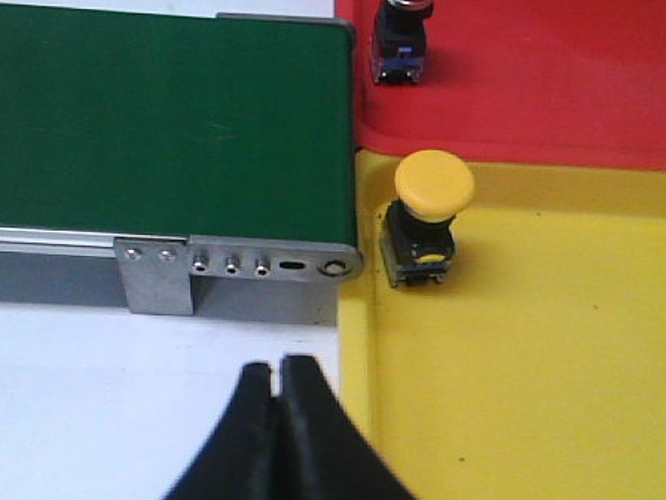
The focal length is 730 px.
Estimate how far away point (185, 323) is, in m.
0.382
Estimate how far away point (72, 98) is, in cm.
37.3
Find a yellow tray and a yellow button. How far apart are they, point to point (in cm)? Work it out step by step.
Yellow tray: at (558, 396), depth ≈ 36.1 cm
Yellow button: at (433, 180), depth ≈ 34.2 cm
Gap across the image ≈ 12.3 cm
Depth gap = 36.1 - 34.2 = 1.9 cm
Distance = √(gap across the image² + depth gap²) = √(12.3² + 1.9²) = 12.4 cm
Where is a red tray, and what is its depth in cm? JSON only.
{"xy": [592, 33], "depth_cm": 52.0}
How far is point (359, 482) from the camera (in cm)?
7.8
